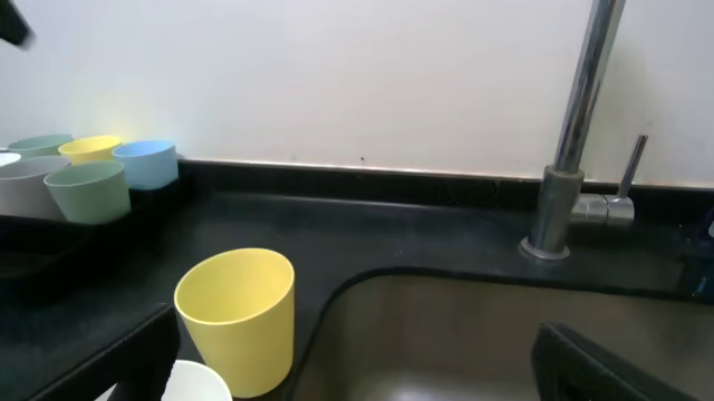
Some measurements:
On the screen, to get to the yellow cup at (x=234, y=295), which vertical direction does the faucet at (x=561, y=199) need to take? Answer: down
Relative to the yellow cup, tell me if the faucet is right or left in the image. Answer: right
